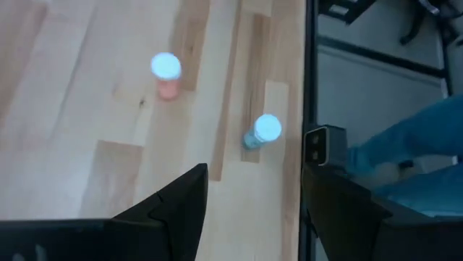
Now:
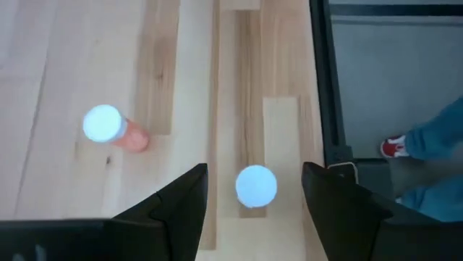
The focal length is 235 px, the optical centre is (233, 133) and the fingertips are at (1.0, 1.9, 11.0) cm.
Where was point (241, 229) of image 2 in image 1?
[241, 171]
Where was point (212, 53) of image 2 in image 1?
[232, 40]
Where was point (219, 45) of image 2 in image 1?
[238, 36]
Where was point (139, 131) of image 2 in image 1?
[174, 83]
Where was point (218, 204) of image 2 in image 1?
[226, 148]
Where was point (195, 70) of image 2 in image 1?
[218, 50]
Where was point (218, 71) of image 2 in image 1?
[236, 54]
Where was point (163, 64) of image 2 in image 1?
[193, 41]
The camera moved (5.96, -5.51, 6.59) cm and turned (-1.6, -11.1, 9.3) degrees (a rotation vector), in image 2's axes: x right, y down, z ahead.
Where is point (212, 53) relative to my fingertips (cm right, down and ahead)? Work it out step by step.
In image 1: (232, 40)
Lens distortion: small
With the camera's turn undone = (232, 40) rotated by (1.6, 11.1, -9.3) degrees = (262, 29)
Shift in x = 262 - 212 = 50 px
Pixels from centre = 262 - 233 = 29 px
Depth = (focal length * move right - pixels from centre * move ahead) / shift = (235 * 5.96 - 29 * 6.59) / 50 = (1400.6 - 191.11) / 50 = 1209.49 / 50 = 24.2 cm
Right of the camera = (x - centre x) * depth / focal length = (212 - 233) * 24.2 / 235 = -2.2 cm
Down from the camera = (y - centre y) * depth / focal length = (53 - 133) * 24.2 / 235 = -8.2 cm
From the fingertips = (right, down, depth) - fingertips = (-2.2, -8.2, 24.2) - (1.0, 1.9, 11.0) = (-3.2, -10.1, 13.2) cm
Between the fingers? no
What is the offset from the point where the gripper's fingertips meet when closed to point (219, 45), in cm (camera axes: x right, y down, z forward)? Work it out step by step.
In image 1: (238, 36)
Lens distortion: small
With the camera's turn undone = (238, 36) rotated by (1.6, 11.1, -9.3) degrees = (267, 23)
Shift in x = 267 - 219 = 48 px
Pixels from centre = 267 - 233 = 34 px
Depth = (focal length * move right - pixels from centre * move ahead) / shift = (235 * 5.96 - 34 * 6.59) / 48 = (1400.6 - 224.06) / 48 = 1176.54 / 48 = 24.5 cm
Right of the camera = (x - centre x) * depth / focal length = (219 - 233) * 24.5 / 235 = -1.5 cm
Down from the camera = (y - centre y) * depth / focal length = (45 - 133) * 24.5 / 235 = -9.2 cm
From the fingertips = (right, down, depth) - fingertips = (-1.5, -9.2, 24.5) - (1.0, 1.9, 11.0) = (-2.5, -11.1, 13.5) cm
Between the fingers? no
